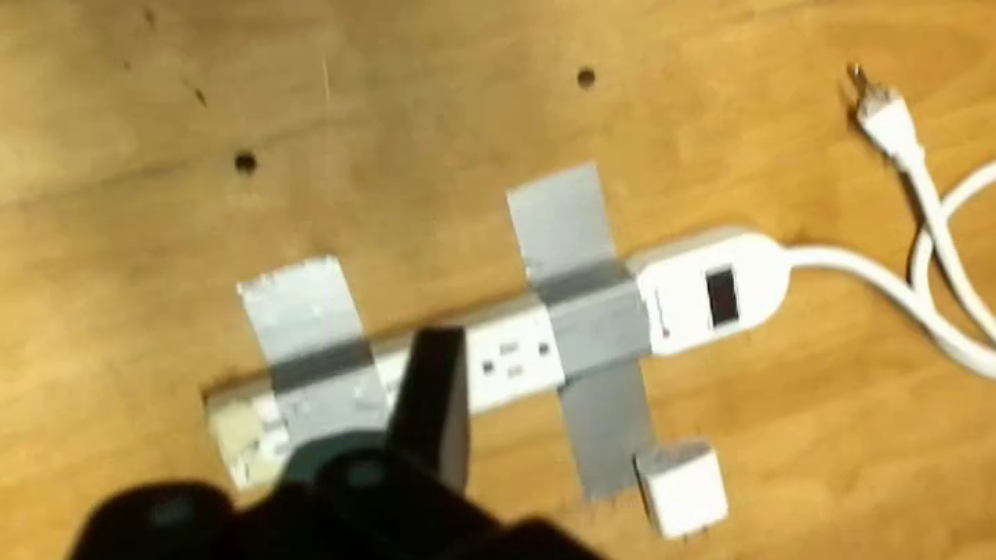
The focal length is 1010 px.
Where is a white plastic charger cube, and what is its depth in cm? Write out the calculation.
Pixel: (678, 466)
Endpoints: (644, 498), (721, 477)
Size in the image = √((721 − 644)² + (498 − 477)²) = 80 px
Real size ≈ 4.4 cm
Depth = focal length × real size ÷ size in the image = 1010 × 4.4 ÷ 80 = 55.5 cm
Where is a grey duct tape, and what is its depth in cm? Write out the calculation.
Pixel: (585, 287)
Endpoints: (556, 341), (647, 317)
Size in the image = √((647 − 556)² + (341 − 317)²) = 94 px
Real size ≈ 4.6 cm
Depth = focal length × real size ÷ size in the image = 1010 × 4.6 ÷ 94 = 49.4 cm
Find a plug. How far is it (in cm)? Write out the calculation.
Pixel: (886, 122)
Endpoints: (857, 65), (909, 169)
Size in the image = √((909 − 857)² + (169 − 65)²) = 116 px
Real size ≈ 5.8 cm
Depth = focal length × real size ÷ size in the image = 1010 × 5.8 ÷ 116 = 50.5 cm
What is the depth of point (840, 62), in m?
0.485
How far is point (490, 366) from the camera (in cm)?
48.1
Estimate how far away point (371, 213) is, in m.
0.450
